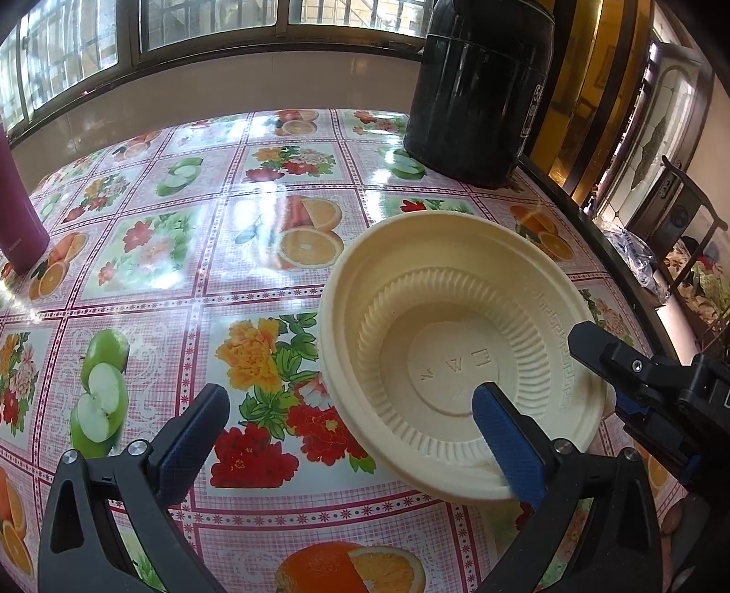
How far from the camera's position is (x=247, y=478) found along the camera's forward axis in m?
0.102

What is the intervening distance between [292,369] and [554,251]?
0.875ft

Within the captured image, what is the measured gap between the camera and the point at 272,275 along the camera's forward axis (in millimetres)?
177

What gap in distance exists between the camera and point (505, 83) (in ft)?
0.667

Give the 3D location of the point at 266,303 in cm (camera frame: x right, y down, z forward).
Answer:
(-5.8, 0.4, 16.3)

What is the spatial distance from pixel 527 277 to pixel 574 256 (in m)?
0.156

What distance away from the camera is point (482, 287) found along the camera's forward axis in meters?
0.171

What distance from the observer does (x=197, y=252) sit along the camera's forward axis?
18.2 cm

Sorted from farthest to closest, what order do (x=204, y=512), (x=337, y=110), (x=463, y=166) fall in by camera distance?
(x=337, y=110)
(x=463, y=166)
(x=204, y=512)

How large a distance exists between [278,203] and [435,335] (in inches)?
6.51

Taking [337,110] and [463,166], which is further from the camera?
[337,110]

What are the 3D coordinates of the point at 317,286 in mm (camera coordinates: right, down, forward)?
(-29, -6, 176)

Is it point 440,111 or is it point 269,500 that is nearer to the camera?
point 269,500

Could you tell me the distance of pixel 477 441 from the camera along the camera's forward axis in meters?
0.126

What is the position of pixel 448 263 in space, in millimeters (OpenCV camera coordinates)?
(50, -19, 167)

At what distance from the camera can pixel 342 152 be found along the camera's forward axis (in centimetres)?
30.2

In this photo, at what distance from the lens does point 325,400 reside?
0.132 m

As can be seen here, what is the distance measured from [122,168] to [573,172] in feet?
4.901

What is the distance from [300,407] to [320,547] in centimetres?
6.9

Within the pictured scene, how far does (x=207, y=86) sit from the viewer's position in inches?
27.11

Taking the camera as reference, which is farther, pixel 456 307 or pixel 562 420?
pixel 456 307

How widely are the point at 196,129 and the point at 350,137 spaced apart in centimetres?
23.0

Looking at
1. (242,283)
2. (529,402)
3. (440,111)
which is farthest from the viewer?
(440,111)
